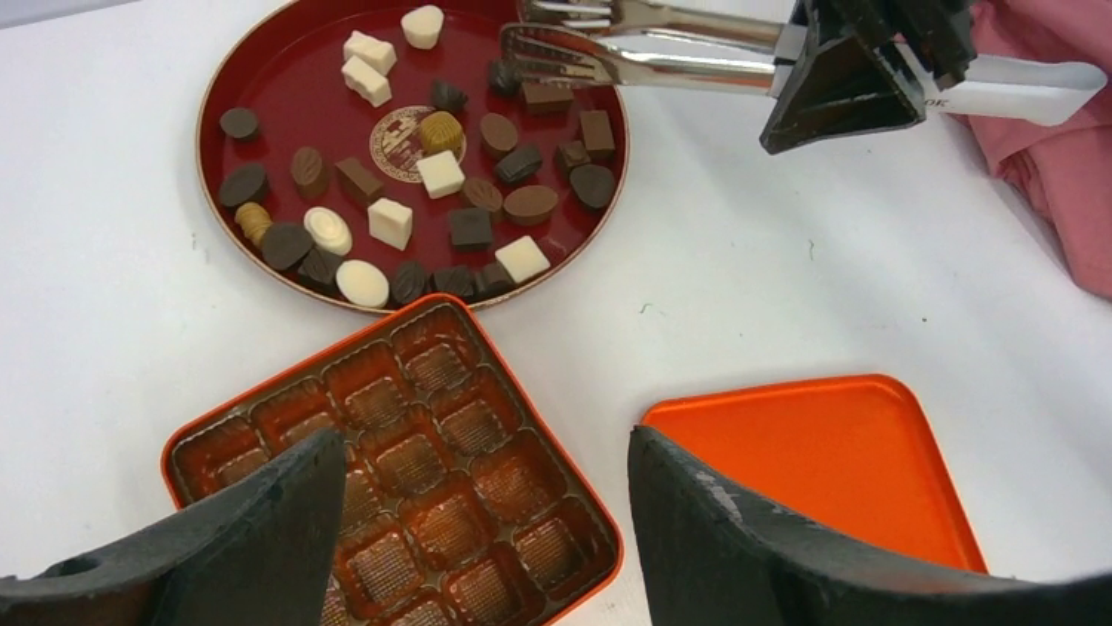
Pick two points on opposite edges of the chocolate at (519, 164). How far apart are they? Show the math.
Physical size ≈ 3.6 cm
Endpoints: (497, 178), (539, 153)
Size in the image = √((539 − 497)² + (178 − 153)²) = 49 px
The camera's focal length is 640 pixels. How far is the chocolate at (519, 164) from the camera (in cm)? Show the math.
Depth = focal length × physical size / size in the image = 640 × 3.6 / 49 = 47.0 cm
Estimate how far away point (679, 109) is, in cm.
50.0
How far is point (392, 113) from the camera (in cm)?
47.7
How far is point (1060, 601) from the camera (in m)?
0.040
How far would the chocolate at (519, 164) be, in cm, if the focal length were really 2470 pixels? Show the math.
Depth = focal length × physical size / size in the image = 2470 × 3.6 / 49 = 181.5 cm
